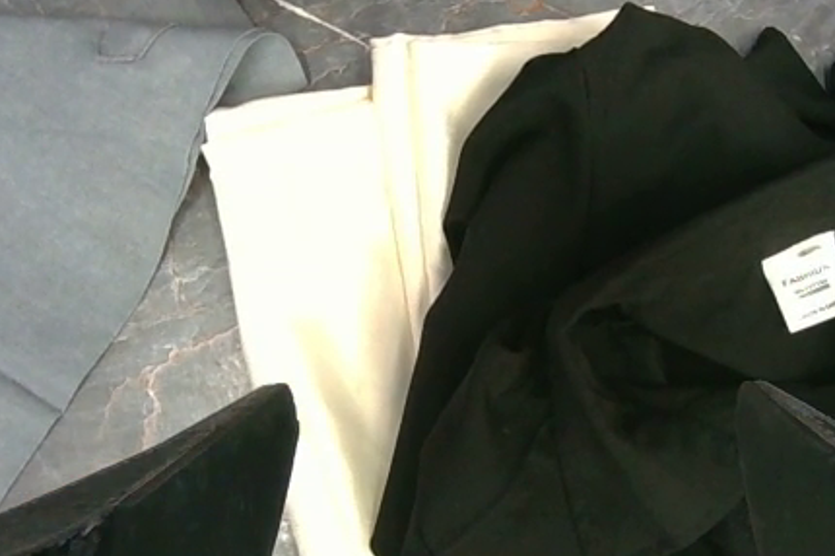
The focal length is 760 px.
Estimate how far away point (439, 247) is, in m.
0.322
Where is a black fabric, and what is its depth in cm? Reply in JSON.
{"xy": [649, 162], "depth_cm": 29.6}
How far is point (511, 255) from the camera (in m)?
0.298
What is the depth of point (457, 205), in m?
0.313
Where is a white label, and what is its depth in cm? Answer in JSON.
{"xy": [808, 278], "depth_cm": 29.2}
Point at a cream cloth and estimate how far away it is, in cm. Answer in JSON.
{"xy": [333, 181], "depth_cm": 32.0}
